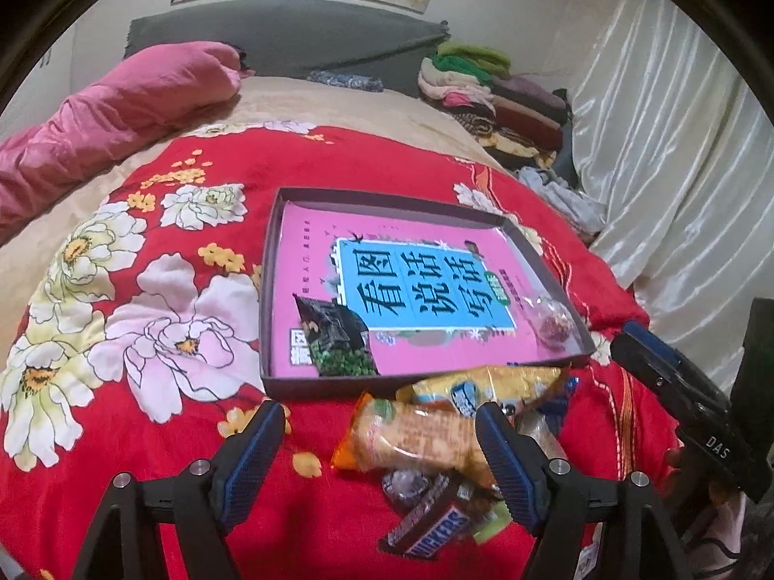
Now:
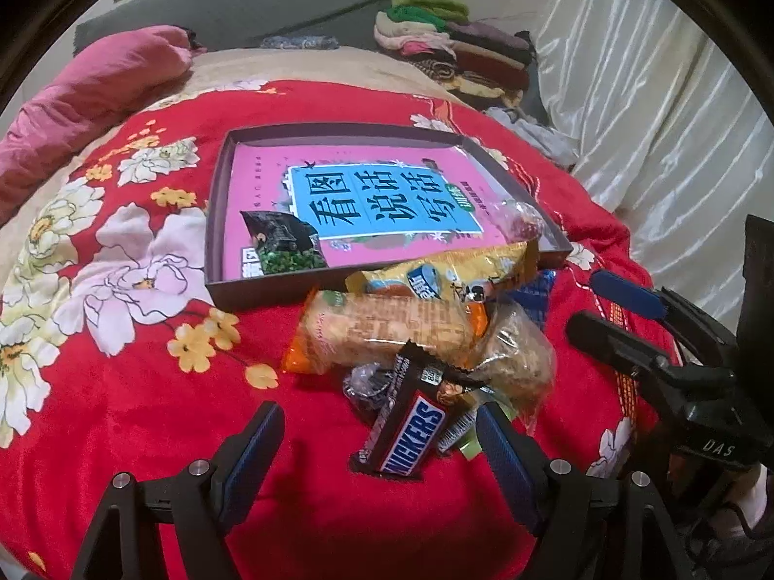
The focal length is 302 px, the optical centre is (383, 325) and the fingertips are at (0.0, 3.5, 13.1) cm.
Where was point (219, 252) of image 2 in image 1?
[268, 333]
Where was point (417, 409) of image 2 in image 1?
[449, 516]
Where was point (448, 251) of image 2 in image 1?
[489, 366]
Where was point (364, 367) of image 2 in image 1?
[406, 473]
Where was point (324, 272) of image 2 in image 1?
[376, 380]
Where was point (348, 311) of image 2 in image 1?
[397, 423]
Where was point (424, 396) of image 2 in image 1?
[456, 506]
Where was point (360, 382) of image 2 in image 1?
[399, 484]
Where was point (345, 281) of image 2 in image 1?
[395, 393]
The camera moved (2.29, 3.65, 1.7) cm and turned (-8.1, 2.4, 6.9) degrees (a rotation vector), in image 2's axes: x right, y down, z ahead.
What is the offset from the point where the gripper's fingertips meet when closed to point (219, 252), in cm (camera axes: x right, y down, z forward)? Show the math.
Match in image 1: (268, 333)
Lens distortion: too large to triangulate
Depth by eye ≈ 17.9 cm
Right of the camera ≈ -11.1 cm
Down from the camera ≈ -5.0 cm
Offset = (right, down, depth) − fingertips = (-11.1, -5.0, 17.9) − (0.0, 3.5, 13.1) = (-11.1, -8.5, 4.8) cm
Is that point where the fingertips would close? no
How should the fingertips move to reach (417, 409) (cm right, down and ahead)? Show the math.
Match in image 1: (449, 516)
Lens distortion: too large to triangulate
Depth by eye ≈ 12.2 cm
Right of the camera = (x − centre x) × depth / focal length = (417 − 383) × 12.2 / 302 = 1.4 cm
Down from the camera = (y − centre y) × depth / focal length = (409 − 325) × 12.2 / 302 = 3.4 cm
Offset = (right, down, depth) − fingertips = (1.4, 3.4, 12.2) − (0.0, 3.5, 13.1) = (1.4, -0.1, -0.9) cm
Is that point where the fingertips would close? yes
